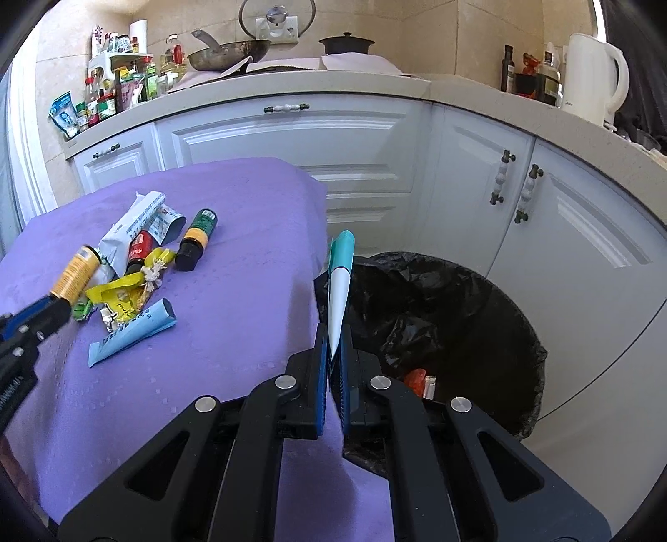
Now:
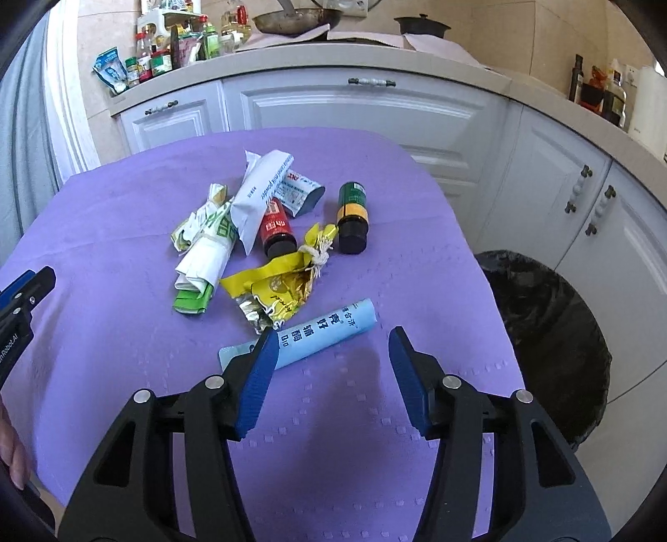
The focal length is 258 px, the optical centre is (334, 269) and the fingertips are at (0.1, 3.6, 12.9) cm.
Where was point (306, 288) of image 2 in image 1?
[141, 299]
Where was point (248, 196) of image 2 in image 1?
[114, 232]
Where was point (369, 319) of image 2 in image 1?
[163, 317]
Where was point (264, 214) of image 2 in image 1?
[129, 245]
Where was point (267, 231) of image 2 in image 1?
[129, 257]
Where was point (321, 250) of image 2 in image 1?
[154, 269]
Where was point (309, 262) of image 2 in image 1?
[144, 279]
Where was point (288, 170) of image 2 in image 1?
[161, 207]
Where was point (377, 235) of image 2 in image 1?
[215, 251]
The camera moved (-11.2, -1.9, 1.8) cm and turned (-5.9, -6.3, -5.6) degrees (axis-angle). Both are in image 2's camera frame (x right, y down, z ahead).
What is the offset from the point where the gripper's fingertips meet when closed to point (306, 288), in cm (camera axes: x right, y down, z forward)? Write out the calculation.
Same point in image 1: (141, 299)
Lens distortion: too large to triangulate
Depth ≈ 14.5 cm
Right of the camera = (x − centre x) × depth / focal length = (306 − 334) × 14.5 / 258 = -1.6 cm
Down from the camera = (y − centre y) × depth / focal length = (288 − 269) × 14.5 / 258 = 1.1 cm
From the fingertips = (right, down, depth) − fingertips = (-1.6, 1.1, 14.5) − (0.1, 3.6, 12.9) = (-1.7, -2.5, 1.6) cm
Would the fingertips close on that exact spot? no
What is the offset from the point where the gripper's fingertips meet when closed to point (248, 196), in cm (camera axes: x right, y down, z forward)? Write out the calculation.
Same point in image 1: (114, 232)
Lens distortion: too large to triangulate
Depth ≈ 16.1 cm
Right of the camera ≈ -5.8 cm
Down from the camera ≈ -4.9 cm
From the fingertips = (right, down, depth) − fingertips = (-5.8, -4.9, 16.1) − (0.1, 3.6, 12.9) = (-5.9, -8.5, 3.2) cm
Would the fingertips close on that exact spot? no
